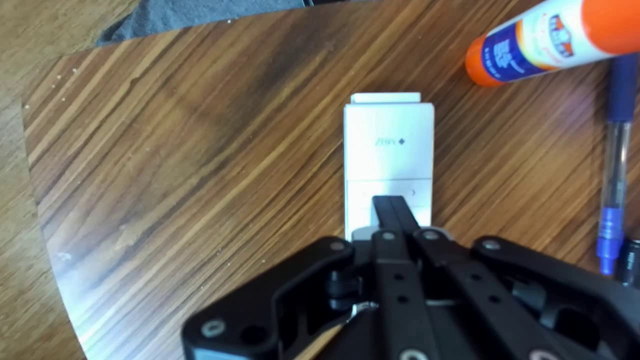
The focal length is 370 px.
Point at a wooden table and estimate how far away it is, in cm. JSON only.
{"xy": [199, 150], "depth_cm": 18.8}
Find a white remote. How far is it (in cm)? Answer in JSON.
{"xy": [389, 142], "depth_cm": 17.5}
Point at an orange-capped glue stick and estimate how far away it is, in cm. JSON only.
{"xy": [545, 40], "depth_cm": 13.0}
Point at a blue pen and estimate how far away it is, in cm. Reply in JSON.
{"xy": [615, 169], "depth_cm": 19.7}
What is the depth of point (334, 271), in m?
0.114
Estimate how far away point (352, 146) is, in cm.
17.5
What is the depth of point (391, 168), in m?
0.176
